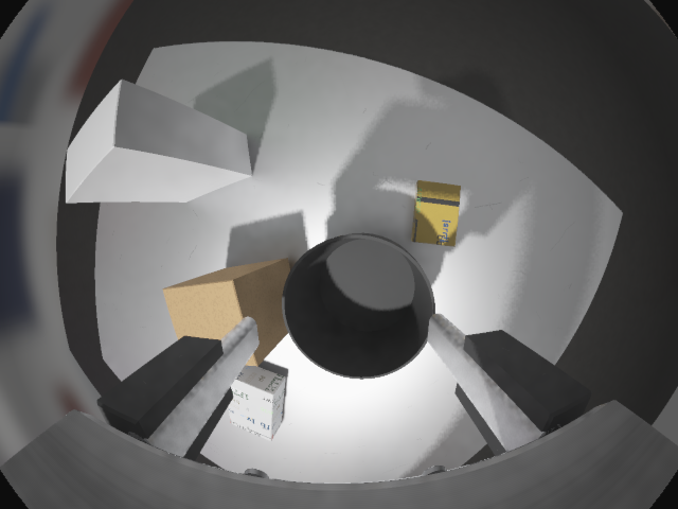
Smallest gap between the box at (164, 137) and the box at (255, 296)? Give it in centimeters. 9.3
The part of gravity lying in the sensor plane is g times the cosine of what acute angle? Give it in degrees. 75
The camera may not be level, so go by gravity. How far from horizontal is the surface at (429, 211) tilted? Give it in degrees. 0
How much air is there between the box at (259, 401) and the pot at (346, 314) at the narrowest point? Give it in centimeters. 10.2
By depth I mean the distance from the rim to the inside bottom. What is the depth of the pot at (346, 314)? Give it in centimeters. 7.2
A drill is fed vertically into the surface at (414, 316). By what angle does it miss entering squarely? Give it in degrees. 83
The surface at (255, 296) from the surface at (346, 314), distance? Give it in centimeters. 10.0
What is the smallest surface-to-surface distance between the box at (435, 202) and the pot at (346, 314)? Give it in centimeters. 1.0
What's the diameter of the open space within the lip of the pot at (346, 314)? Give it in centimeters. 10.7
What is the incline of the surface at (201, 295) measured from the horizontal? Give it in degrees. 0
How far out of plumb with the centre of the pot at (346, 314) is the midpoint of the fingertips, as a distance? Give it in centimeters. 0.3
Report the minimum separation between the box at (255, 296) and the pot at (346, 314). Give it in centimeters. 2.0
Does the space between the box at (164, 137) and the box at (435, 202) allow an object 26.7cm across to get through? no
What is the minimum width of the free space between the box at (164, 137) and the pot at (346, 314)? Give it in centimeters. 11.2
